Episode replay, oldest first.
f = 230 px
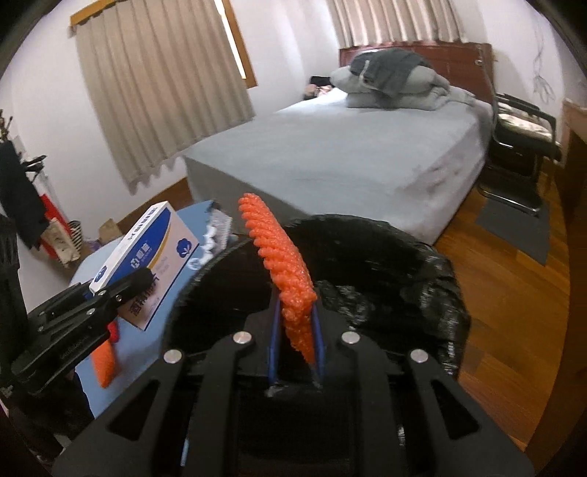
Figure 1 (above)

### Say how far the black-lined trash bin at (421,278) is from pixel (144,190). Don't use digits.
two hundred forty centimetres

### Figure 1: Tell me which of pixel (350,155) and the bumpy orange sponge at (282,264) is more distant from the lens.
pixel (350,155)

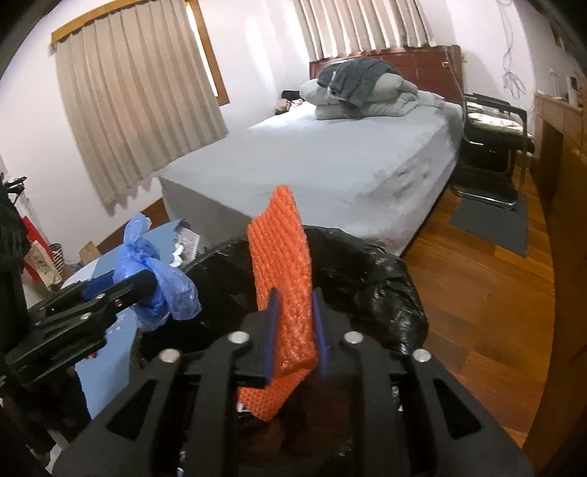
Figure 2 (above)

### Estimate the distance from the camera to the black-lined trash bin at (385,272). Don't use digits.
twenty-one centimetres

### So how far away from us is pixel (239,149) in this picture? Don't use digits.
one hundred seventeen centimetres

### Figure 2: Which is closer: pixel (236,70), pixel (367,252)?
pixel (367,252)

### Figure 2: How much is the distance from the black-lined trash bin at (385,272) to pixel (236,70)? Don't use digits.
two hundred eighty-seven centimetres

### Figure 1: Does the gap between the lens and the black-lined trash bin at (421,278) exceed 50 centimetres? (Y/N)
N

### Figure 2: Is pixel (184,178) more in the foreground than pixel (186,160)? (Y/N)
Y

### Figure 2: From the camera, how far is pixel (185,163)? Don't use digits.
one hundred thirty-two centimetres

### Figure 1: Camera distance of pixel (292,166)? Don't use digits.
sixty-five centimetres

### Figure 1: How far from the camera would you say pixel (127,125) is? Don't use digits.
one hundred forty-two centimetres

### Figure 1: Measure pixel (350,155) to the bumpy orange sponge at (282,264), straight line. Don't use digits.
fifty-eight centimetres

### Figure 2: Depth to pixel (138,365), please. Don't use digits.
nineteen centimetres

